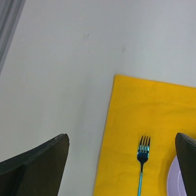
lateral move to align with the fork near [140, 176] ... 1.6 in to the right.
axial distance tip to the fork near [140, 176] ... 2.7 in.
